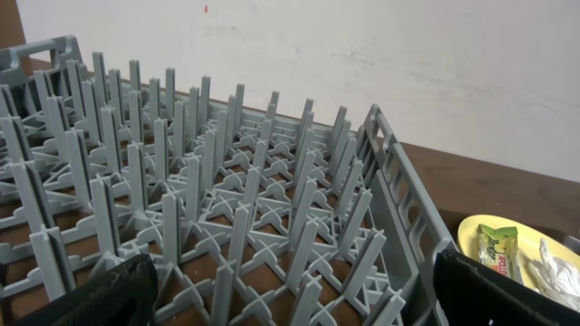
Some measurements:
Measure the gap from the fingertips to the plate at pixel x=471, y=237. Measure in cm. Number only.
36.2
Quick one: lateral offset from the jaws to the rack pegs at pixel x=209, y=159 (cm)? Number only. Use signs: + is left.
+9.0
how far till the fingertips are even with the rack pegs at pixel x=209, y=159
Measure in cm. Number only.
22.0
